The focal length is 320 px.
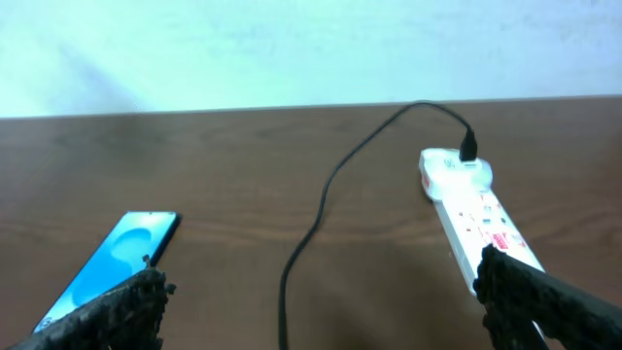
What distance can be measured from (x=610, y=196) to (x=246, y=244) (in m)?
0.44

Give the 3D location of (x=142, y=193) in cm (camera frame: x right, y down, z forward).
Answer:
(-23.0, 2.8, 43.5)

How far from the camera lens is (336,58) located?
0.57 meters

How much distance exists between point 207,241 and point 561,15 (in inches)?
25.12

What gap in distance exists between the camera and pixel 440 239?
33.7 cm

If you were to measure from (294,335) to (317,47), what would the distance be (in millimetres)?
464

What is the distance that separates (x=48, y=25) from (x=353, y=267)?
2.226 feet

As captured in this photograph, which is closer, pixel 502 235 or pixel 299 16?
pixel 502 235

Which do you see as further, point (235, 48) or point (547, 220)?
point (235, 48)

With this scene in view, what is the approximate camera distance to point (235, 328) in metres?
0.27

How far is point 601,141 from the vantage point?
470 millimetres

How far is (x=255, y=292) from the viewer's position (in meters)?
0.30

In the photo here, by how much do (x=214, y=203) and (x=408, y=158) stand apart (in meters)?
0.28

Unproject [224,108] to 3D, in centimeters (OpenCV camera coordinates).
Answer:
(-17.1, -13.3, 64.1)

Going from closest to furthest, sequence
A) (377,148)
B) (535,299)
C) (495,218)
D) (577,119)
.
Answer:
(535,299) < (495,218) < (377,148) < (577,119)

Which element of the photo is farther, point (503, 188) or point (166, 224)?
point (503, 188)

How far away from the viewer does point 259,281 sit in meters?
0.31

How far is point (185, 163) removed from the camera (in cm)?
48.9

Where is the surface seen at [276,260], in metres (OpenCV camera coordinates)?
(-0.033, 0.091, 0.330)

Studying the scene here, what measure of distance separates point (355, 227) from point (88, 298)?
0.28m

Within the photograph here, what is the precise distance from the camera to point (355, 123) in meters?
0.56

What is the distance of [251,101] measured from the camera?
0.63 m

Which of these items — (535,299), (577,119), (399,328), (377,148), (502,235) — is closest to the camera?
(535,299)
